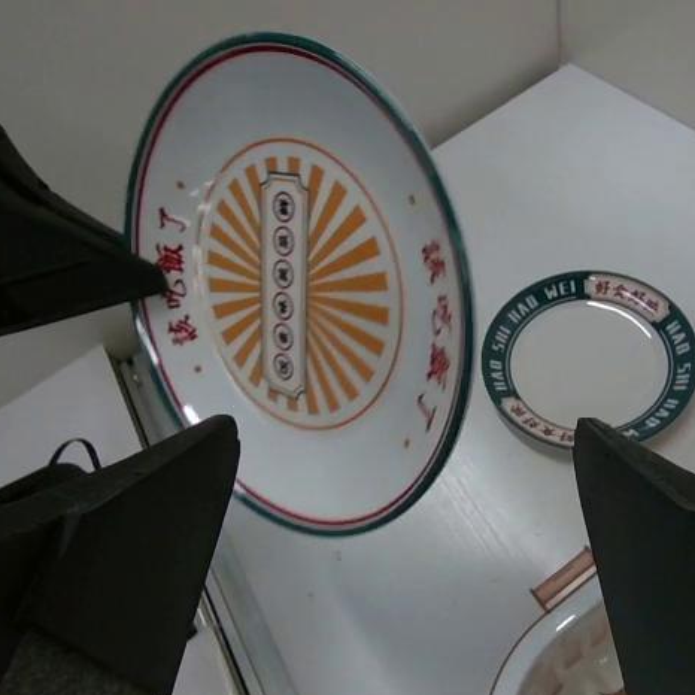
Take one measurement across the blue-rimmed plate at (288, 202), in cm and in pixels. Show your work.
Physical span ≈ 19.1 cm
Edge pixels: (275, 34), (326, 533)
Span in the image = √((326 − 275)² + (533 − 34)²) = 502 px
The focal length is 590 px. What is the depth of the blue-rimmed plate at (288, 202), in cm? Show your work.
Distance from the camera = focal length × physical span ÷ span in the image = 590 × 19.1 ÷ 502 = 22.4 cm
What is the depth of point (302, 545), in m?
0.542
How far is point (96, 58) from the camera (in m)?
0.534
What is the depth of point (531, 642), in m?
0.312
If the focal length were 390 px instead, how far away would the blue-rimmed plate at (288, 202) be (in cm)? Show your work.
Distance from the camera = focal length × physical span ÷ span in the image = 390 × 19.1 ÷ 502 = 14.8 cm
